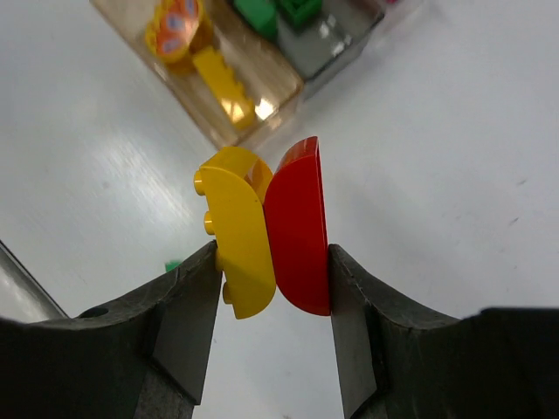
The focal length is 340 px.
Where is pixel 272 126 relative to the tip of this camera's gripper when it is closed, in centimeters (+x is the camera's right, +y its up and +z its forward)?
(-0.6, 8.8, 14.3)

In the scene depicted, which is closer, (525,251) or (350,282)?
(350,282)

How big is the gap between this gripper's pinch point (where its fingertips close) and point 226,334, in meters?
0.202

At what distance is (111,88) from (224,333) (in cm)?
25.0

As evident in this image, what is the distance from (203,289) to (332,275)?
4.5cm

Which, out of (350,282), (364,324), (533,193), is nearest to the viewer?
(364,324)

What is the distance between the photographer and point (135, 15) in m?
0.293

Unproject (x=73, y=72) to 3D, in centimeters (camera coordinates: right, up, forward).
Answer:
(-19.9, 12.6, 31.7)

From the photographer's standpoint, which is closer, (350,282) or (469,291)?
(350,282)

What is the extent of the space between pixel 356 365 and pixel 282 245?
0.052 meters

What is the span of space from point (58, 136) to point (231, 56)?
179 mm

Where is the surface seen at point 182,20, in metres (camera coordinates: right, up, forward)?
(-0.085, 0.155, 0.281)

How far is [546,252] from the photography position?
316 millimetres

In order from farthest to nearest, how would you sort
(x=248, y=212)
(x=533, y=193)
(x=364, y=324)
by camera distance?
(x=533, y=193) → (x=248, y=212) → (x=364, y=324)

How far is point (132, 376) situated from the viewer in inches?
2.53

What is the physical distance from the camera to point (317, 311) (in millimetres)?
132

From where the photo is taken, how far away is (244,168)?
121 mm

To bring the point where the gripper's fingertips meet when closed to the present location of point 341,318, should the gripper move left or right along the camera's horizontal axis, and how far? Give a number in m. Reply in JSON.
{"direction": "right", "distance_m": 0.022}

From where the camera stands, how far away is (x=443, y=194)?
316 mm

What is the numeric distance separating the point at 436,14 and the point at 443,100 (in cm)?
8.1

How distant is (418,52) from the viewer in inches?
12.43

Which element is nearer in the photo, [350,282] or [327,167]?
[350,282]

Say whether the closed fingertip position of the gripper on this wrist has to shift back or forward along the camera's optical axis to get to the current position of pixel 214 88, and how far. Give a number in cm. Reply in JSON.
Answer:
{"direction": "forward", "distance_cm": 13.2}

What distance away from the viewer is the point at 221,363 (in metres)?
0.318

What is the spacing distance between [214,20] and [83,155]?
17.4 centimetres

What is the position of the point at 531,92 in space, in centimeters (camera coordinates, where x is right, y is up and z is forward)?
(22.7, 10.7, 31.5)

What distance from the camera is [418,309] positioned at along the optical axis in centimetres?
7.8
